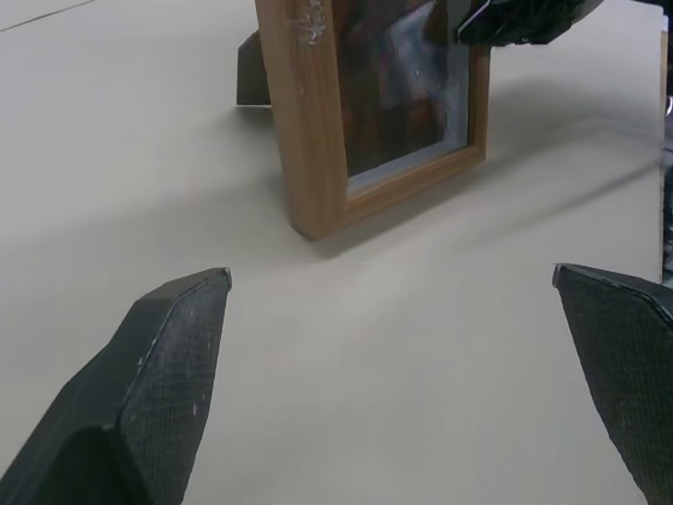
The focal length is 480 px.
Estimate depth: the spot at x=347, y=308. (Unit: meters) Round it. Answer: 0.19
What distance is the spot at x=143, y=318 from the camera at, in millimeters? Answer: 71
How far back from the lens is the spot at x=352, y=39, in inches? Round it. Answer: 7
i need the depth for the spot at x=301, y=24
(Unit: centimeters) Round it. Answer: 16
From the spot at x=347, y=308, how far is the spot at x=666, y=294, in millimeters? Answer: 125
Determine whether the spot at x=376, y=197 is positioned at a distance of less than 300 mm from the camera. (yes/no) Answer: yes
